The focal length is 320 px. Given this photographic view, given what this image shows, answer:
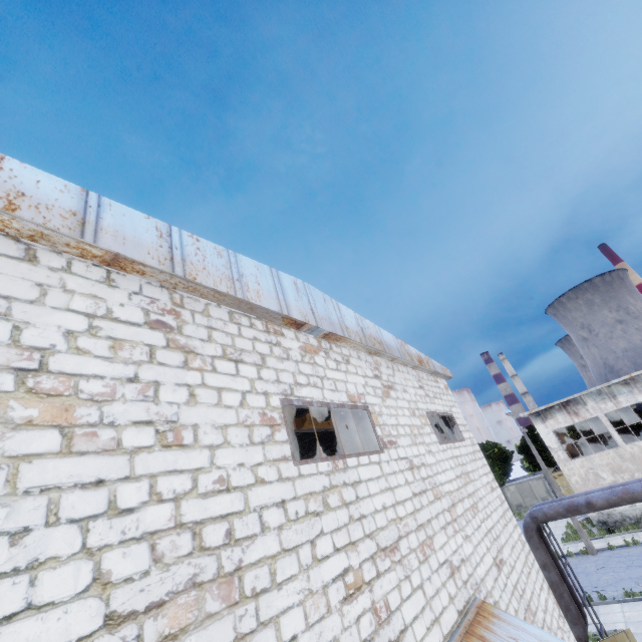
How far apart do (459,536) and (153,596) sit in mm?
7206

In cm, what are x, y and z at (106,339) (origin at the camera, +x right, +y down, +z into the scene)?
(-235, 20, 352)

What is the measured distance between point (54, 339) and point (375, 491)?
5391mm

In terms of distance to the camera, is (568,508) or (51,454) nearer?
(51,454)

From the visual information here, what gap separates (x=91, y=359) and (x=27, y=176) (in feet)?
6.99

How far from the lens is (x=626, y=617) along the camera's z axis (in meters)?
14.5

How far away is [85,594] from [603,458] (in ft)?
118

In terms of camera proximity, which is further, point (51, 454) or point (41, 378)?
point (41, 378)

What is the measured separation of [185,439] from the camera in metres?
3.61

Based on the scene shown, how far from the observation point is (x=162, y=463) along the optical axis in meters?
3.29

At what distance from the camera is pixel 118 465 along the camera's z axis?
118 inches

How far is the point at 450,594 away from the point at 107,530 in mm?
6336

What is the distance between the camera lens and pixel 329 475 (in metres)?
5.13

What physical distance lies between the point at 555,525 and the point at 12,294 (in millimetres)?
45018

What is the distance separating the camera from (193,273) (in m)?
4.68

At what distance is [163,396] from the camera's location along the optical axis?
3676 millimetres

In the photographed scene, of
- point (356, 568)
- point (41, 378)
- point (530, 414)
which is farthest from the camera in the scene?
point (530, 414)

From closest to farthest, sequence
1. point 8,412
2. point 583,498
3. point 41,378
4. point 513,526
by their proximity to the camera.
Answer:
1. point 8,412
2. point 41,378
3. point 513,526
4. point 583,498

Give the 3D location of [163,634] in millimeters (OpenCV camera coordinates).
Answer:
(-1290, 2560, 2621)

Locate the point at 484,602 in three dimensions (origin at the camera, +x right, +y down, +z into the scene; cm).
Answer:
(329, 568, 648)

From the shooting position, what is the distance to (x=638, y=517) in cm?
2445

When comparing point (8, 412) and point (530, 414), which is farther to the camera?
point (530, 414)

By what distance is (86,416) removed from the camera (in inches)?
118
